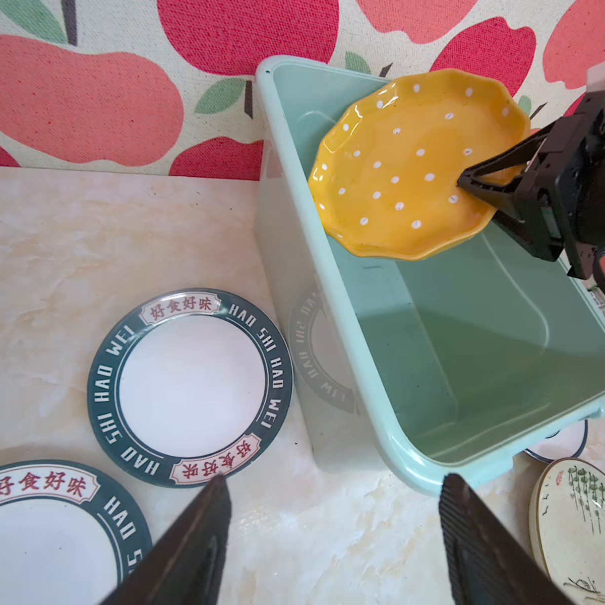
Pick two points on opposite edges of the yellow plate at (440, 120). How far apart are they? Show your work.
Real size ≈ 19.2 cm
Opposite edges: (374, 256), (454, 69)
Size in pixels = √((454 − 374)² + (256 − 69)²) = 203 px
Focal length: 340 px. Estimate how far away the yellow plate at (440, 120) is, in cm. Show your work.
Depth = focal length × real size / size in pixels = 340 × 19.2 / 203 = 32.2 cm
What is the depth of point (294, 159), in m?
0.254
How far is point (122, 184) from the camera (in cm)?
41.4
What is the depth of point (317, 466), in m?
0.341
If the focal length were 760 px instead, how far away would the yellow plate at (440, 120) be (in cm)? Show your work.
Depth = focal length × real size / size in pixels = 760 × 19.2 / 203 = 71.9 cm
